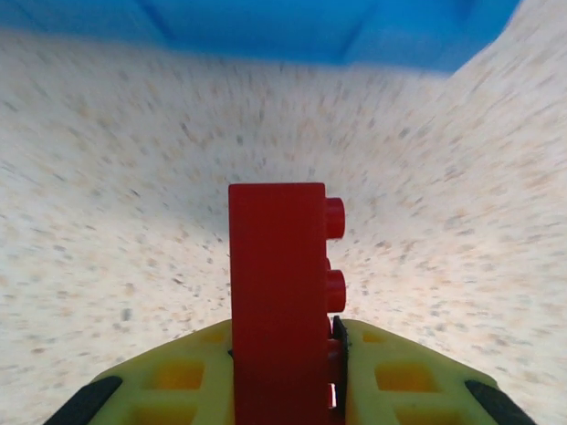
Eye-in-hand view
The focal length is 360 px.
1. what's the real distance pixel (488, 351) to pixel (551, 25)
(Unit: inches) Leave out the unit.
6.1
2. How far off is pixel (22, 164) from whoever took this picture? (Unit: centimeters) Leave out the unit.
15.7
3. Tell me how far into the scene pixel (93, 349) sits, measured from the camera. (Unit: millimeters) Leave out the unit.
155
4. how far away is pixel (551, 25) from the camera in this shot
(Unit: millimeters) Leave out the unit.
163
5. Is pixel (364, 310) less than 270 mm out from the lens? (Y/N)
Y.
